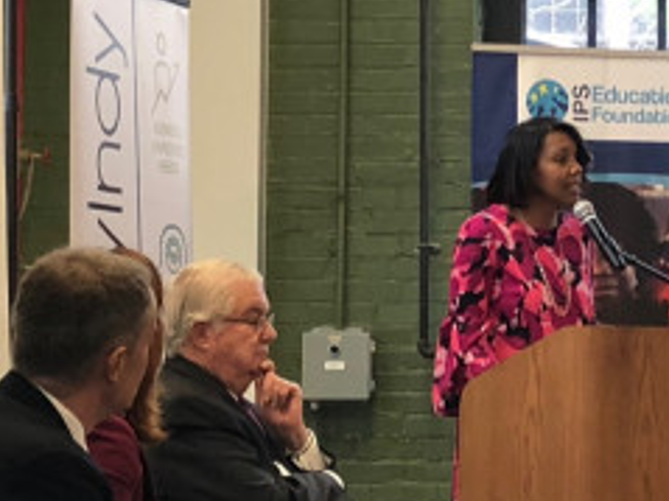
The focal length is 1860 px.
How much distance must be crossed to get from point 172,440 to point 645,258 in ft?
7.56

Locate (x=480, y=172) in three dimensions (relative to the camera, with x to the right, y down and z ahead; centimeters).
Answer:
(43, -23, 556)

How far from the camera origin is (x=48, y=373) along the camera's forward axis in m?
2.58

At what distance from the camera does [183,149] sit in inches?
200

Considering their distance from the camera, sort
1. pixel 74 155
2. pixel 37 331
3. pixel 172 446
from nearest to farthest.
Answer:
pixel 37 331 → pixel 172 446 → pixel 74 155

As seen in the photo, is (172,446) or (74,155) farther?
(74,155)

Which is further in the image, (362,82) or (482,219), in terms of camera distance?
(362,82)

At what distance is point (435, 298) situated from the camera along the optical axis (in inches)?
240

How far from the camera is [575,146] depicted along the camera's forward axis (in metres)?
4.61

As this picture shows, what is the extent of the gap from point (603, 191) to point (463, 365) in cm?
115

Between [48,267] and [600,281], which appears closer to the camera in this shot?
[48,267]

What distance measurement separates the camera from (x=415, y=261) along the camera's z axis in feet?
20.1

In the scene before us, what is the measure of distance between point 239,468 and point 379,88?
9.31ft

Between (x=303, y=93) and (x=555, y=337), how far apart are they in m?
2.26

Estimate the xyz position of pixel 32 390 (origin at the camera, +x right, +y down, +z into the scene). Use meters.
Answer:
(-0.40, 0.19, 2.54)

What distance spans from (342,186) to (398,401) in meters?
0.73

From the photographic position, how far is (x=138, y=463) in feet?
10.4

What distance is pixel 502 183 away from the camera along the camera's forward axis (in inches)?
182

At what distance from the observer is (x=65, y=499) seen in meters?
2.39

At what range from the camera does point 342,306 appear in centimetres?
614

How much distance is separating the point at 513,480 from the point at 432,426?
1.83 m

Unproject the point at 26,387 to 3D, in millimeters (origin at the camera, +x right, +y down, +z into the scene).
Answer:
(-405, 183, 2539)

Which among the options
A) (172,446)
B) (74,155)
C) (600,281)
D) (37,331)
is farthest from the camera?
(600,281)
